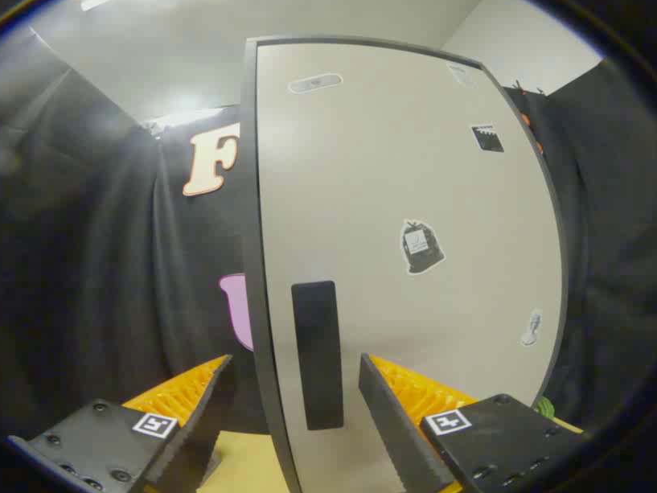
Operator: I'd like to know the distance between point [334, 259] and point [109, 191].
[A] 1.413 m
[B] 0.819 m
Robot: [B] 0.819 m
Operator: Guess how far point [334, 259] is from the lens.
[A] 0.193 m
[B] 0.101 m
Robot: [A] 0.193 m
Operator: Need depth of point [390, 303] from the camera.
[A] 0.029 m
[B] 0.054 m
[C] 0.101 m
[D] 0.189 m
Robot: [D] 0.189 m
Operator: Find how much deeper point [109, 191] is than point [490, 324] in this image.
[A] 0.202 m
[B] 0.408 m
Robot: [B] 0.408 m
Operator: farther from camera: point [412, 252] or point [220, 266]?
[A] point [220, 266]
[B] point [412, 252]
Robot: [A] point [220, 266]
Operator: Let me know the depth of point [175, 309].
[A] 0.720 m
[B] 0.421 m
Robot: [A] 0.720 m
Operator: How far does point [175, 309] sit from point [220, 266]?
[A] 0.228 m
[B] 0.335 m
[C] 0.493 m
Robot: [A] 0.228 m
